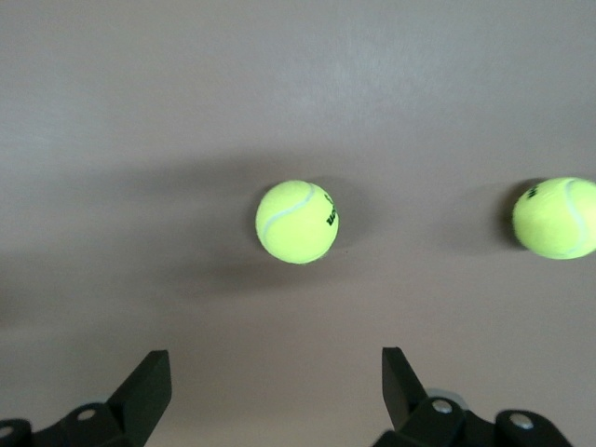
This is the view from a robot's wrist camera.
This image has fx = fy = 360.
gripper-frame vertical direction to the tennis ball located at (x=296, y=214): up
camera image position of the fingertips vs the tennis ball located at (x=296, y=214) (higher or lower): lower
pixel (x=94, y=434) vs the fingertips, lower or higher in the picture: lower
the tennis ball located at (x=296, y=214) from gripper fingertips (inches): 4.6
